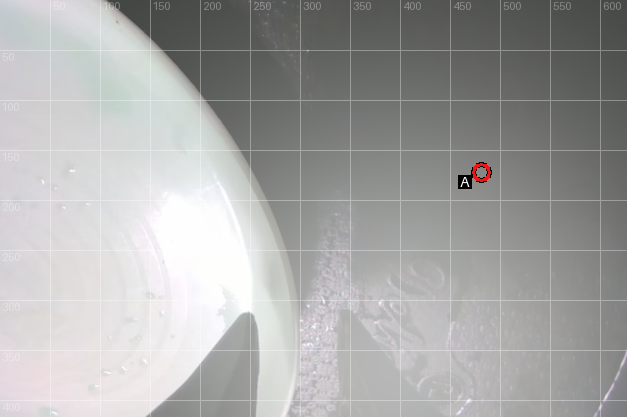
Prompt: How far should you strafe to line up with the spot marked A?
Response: Right 4 centimetres

